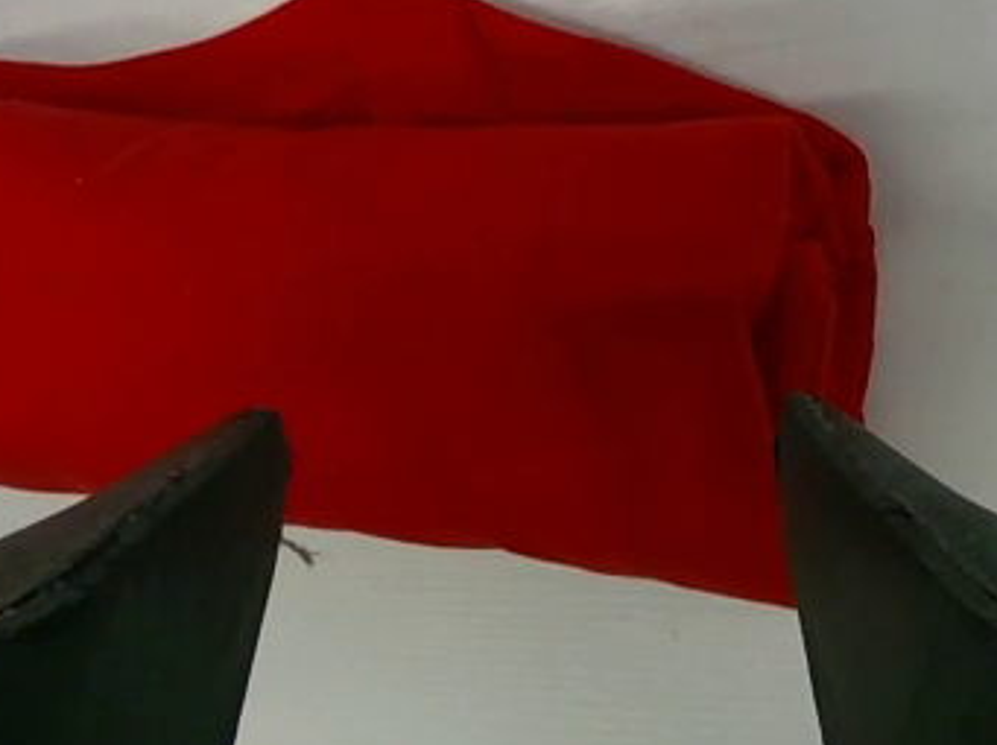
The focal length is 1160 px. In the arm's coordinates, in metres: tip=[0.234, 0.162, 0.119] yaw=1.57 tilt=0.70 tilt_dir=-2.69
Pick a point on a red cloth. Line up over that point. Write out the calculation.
Red cloth: at (527, 270)
Spot straight below the gripper: (633, 331)
Error right in the picture: about -0.018 m
Error up in the picture: about 0.009 m
Picture right, in the arm's axes = (cos(yaw), sin(yaw)) = (cos(1.57), sin(1.57)) = (0.001, 1.000)
Picture up, in the arm's axes = (-sin(yaw), cos(yaw)) = (-1.000, 0.001)
Move = error right * picture right + error up * picture up = -0.018 * (0.001, 1.000) + 0.009 * (-1.000, 0.001) = (-0.009, -0.018) m
Goal = tip + move = (0.234, 0.162) + (-0.009, -0.018) = (0.225, 0.144) m
Length of the move = sqrt((-0.009)^2 + (-0.018)^2) = 0.02012 m
Lined up to begin with (within 0.02 m)? 0.02012 >= 0.02, so no
